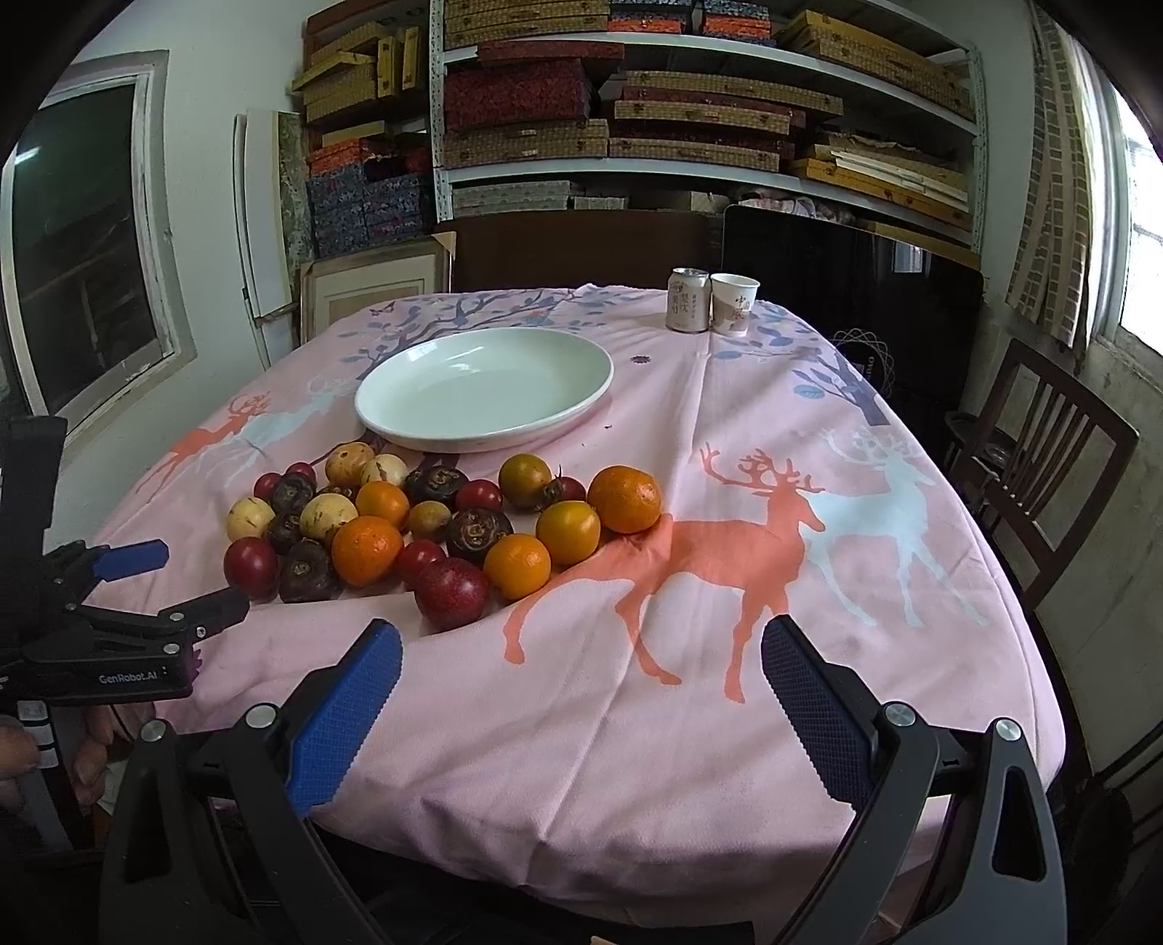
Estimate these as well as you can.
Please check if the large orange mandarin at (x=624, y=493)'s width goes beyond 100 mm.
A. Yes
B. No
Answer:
B.
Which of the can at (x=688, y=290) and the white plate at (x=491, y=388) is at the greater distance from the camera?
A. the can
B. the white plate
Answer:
A.
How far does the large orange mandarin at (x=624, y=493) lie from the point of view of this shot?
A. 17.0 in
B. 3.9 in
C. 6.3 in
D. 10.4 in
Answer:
D.
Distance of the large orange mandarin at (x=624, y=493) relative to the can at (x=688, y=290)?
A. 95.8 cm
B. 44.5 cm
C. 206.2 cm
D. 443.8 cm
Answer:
B.
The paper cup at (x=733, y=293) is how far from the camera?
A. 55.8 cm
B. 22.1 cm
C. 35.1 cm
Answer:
A.
